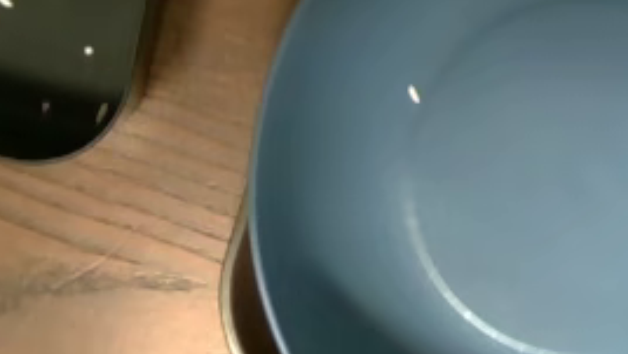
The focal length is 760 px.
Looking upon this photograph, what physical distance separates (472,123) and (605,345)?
0.084 metres

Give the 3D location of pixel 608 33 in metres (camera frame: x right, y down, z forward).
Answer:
(0.093, -0.045, 0.230)

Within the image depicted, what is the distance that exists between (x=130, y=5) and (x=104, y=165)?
51 mm

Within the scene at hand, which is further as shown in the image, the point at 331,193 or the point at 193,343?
the point at 193,343

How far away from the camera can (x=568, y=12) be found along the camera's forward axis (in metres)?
0.230

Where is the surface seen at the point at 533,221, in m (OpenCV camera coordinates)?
(0.070, 0.014, 0.237)

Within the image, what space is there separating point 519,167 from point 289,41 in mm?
90

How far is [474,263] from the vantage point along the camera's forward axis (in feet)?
0.786

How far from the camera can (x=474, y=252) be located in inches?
9.42

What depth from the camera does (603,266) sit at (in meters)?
0.237

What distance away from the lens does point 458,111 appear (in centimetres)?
23.5

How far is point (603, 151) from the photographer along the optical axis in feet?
0.768

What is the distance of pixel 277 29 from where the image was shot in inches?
9.43

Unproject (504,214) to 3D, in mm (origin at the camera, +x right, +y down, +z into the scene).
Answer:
(61, 12, 237)

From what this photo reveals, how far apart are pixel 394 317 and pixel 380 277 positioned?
0.043 feet

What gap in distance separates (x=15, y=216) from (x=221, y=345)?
7.7 centimetres

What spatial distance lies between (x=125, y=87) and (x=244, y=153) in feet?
0.135

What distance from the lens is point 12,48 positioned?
24.3cm

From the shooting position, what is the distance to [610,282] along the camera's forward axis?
23.8cm
